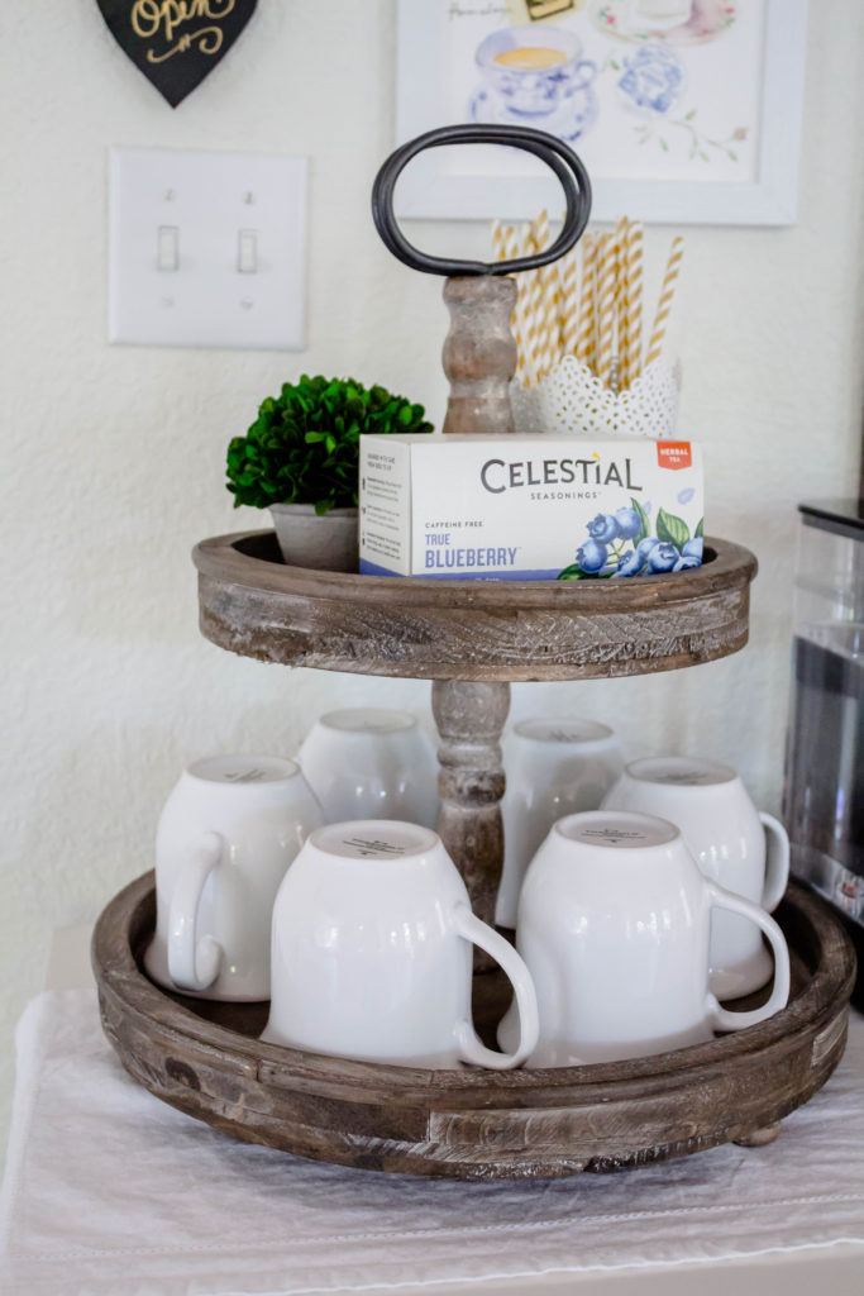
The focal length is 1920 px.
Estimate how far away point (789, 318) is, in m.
1.146
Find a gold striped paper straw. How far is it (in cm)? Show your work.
Pixel: (623, 304)
Opposite edges: (621, 387), (623, 217)
Size in the image = √((623 − 621)² + (387 − 217)²) = 170 px
Actual size ≈ 8.8 cm
Depth = focal length × actual size ÷ size in the image = 1920 × 8.8 ÷ 170 = 99.4 cm
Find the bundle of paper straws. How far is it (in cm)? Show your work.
Pixel: (586, 303)
Opposite edges: (492, 246), (662, 343)
Size in the image = √((662 − 492)² + (343 − 246)²) = 196 px
Actual size ≈ 10.2 cm
Depth = focal length × actual size ÷ size in the image = 1920 × 10.2 ÷ 196 = 99.9 cm
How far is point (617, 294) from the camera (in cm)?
98.9
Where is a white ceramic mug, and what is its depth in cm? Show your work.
Pixel: (626, 942)
Opposite edges: (590, 813), (654, 1051)
Size in the image = √((654 − 590)² + (1051 − 813)²) = 246 px
Actual size ≈ 11.0 cm
Depth = focal length × actual size ÷ size in the image = 1920 × 11.0 ÷ 246 = 85.9 cm
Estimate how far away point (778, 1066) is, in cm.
84.0
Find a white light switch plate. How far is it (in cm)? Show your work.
Pixel: (206, 249)
Opposite edges: (110, 168), (305, 339)
Size in the image = √((305 − 110)² + (339 − 168)²) = 259 px
Actual size ≈ 14.6 cm
Depth = focal length × actual size ÷ size in the image = 1920 × 14.6 ÷ 259 = 108.2 cm
